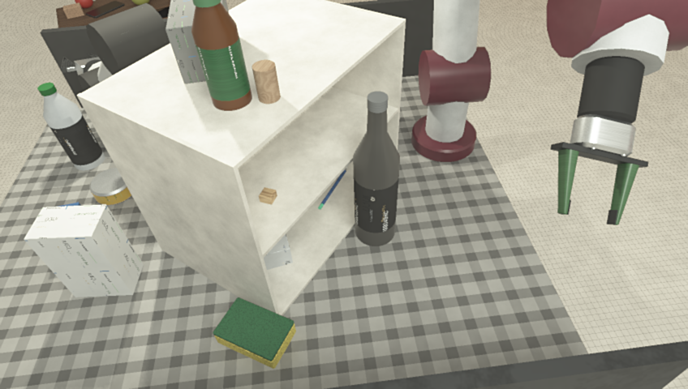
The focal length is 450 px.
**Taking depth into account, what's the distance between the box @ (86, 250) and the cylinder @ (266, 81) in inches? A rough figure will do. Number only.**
16

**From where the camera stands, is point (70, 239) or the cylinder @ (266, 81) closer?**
cylinder @ (266, 81)

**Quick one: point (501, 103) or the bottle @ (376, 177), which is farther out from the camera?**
point (501, 103)

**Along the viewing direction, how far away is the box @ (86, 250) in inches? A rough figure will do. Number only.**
27

